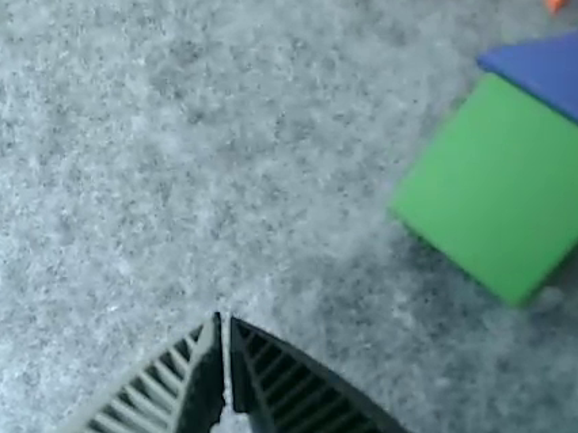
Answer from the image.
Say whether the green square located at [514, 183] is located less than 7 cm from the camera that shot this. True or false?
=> false
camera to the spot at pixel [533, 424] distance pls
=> Approximately 12.7 cm.
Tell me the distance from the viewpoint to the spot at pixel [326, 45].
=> Depth: 15.5 cm.
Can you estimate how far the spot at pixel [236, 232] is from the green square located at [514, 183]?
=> About 6.7 cm apart.
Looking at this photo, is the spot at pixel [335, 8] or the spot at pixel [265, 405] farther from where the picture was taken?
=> The more distant is the spot at pixel [335, 8].
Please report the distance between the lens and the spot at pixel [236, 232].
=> That's 15.6 cm.
